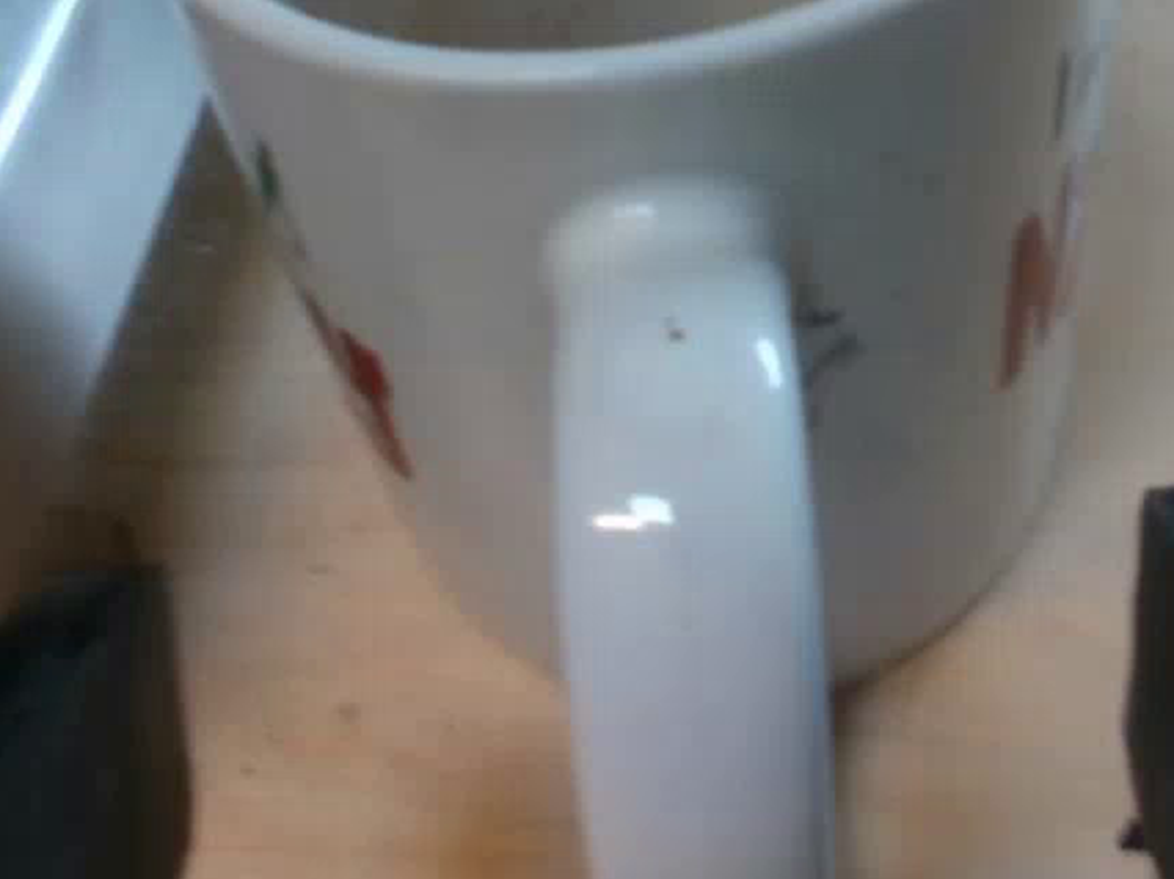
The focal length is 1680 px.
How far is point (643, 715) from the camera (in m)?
0.10
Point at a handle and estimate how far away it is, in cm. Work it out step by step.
Pixel: (684, 530)
Edges: (556, 553), (812, 536)
Size in the image = sqrt((812 - 556)^2 + (553 - 536)^2) = 257 px
Actual size ≈ 1.6 cm
Distance = focal length * actual size / size in the image = 1680 * 1.6 / 257 = 10.5 cm
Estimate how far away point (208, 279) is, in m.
0.23
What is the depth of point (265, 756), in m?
0.18
